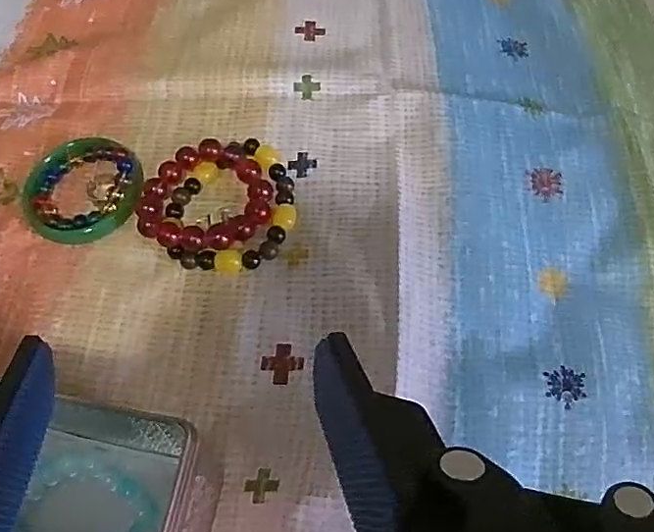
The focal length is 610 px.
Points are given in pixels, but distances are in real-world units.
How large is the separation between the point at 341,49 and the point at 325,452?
253 millimetres

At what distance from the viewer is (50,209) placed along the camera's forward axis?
0.322 metres

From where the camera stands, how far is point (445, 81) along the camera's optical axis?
0.366 m

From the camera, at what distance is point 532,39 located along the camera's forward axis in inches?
15.41

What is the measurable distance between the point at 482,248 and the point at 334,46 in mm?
169

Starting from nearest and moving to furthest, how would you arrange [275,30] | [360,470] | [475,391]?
[360,470], [475,391], [275,30]

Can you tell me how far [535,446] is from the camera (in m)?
0.259

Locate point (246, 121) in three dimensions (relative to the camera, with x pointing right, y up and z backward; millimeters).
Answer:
(-47, 86, -350)

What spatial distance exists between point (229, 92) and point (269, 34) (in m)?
0.060

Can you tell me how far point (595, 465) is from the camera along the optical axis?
0.834 feet

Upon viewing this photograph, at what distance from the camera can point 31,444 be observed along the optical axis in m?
0.095

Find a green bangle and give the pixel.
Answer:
(85, 188)

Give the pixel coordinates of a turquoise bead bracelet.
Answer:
(98,522)

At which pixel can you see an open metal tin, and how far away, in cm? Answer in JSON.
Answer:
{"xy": [186, 507], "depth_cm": 19.3}

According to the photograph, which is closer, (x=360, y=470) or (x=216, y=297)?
(x=360, y=470)

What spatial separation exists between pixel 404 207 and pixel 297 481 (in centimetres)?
15.2

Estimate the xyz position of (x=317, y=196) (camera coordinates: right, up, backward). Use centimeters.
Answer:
(-0.5, 3.7, -32.6)

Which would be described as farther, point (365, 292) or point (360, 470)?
point (365, 292)

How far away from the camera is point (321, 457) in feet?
0.818

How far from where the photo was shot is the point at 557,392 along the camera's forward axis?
27.2cm
